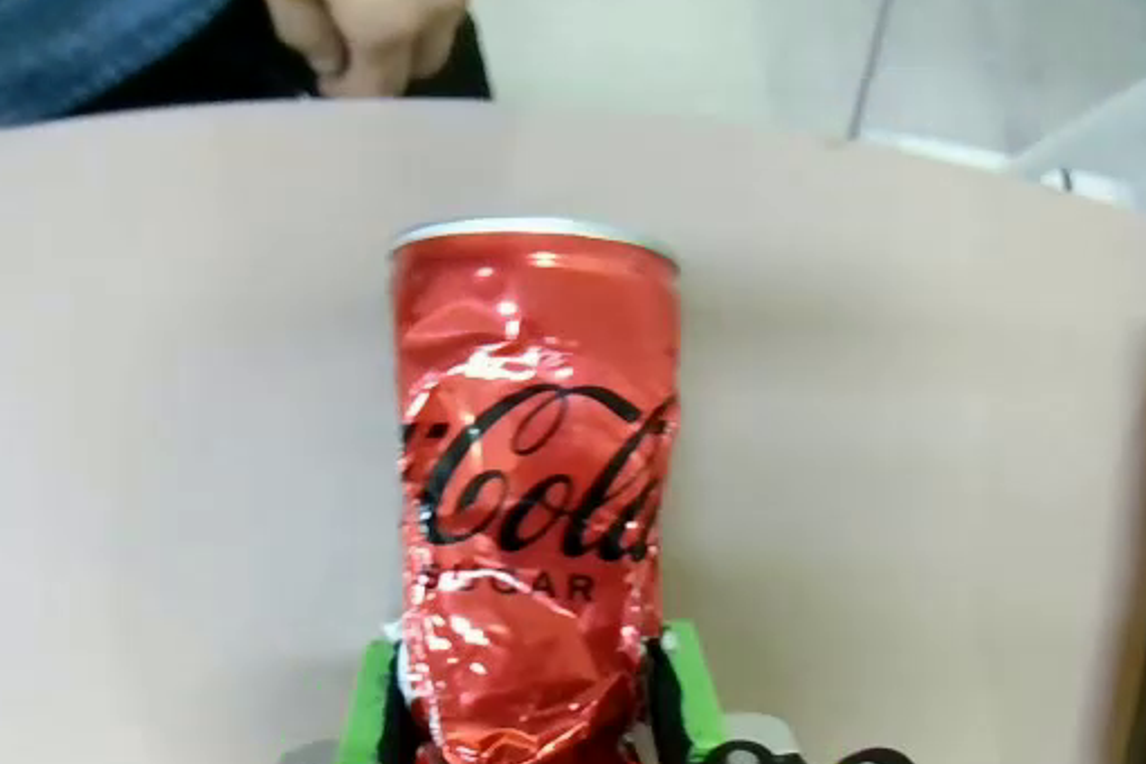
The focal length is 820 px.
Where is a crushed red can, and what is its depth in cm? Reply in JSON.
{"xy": [533, 322], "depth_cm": 11.8}
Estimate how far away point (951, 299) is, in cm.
14.8
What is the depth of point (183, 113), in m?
0.150
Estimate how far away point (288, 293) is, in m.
0.151
